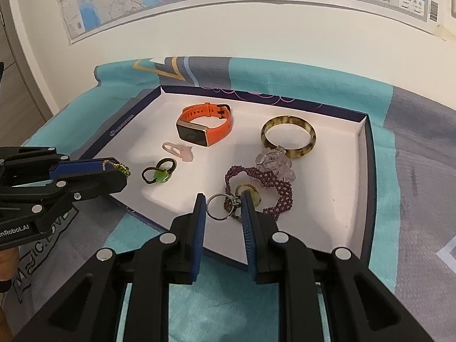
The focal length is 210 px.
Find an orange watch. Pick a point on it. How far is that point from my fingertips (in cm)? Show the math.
Where the fingertips would meet: pixel (223, 205), depth ≈ 12.9 cm
Orange watch: pixel (193, 133), depth ≈ 22.7 cm
Forward = object depth - fingertip depth = 22.7 - 12.9 = 9.8 cm
Right of the fingertips ≈ -3.2 cm
Down from the fingertips ≈ -5.3 cm
Straight-line distance = √(forward² + right² + down²) = √(9.8² + (-3.2)² + (-5.3)²) = 11.6 cm
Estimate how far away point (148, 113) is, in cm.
29.0
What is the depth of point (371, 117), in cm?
23.7
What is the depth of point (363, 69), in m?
0.226
